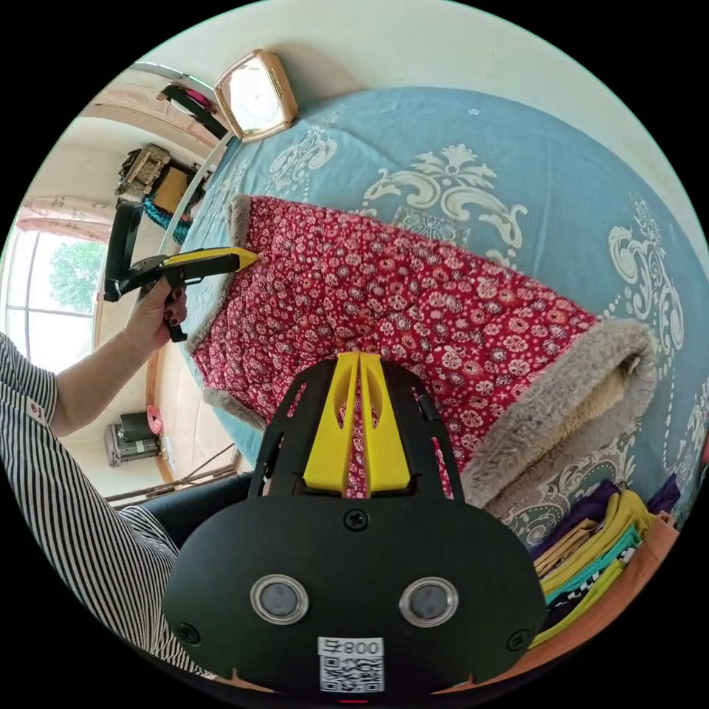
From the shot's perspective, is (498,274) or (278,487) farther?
(498,274)

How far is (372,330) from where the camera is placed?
19.2 cm

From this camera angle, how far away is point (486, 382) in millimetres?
134

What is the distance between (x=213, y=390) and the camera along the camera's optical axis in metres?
0.292

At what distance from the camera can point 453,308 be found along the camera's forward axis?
0.489ft

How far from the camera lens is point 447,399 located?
14.9cm

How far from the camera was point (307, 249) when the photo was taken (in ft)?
0.707

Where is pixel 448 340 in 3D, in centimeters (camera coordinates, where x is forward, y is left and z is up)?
(15.1, -7.4, 1.5)

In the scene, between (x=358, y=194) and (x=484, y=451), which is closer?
(x=484, y=451)

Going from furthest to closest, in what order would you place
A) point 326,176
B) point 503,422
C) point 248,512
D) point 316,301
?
point 326,176 > point 316,301 > point 503,422 > point 248,512

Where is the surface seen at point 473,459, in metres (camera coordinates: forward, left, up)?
(0.135, -0.094, -0.077)

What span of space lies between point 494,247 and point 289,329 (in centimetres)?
26.1

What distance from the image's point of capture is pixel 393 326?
0.178 m

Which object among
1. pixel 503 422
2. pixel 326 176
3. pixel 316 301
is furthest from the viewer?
pixel 326 176

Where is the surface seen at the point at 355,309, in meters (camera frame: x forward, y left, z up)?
(0.194, -0.003, 0.048)

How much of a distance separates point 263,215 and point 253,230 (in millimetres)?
27

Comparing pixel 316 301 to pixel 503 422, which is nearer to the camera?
pixel 503 422

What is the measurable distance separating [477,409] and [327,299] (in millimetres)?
171

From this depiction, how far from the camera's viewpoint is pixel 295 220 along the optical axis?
0.225 metres

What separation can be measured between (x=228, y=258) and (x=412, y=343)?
246 mm

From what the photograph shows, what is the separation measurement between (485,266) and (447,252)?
0.112ft

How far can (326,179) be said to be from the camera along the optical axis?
0.976 ft

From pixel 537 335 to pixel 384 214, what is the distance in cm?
24.8
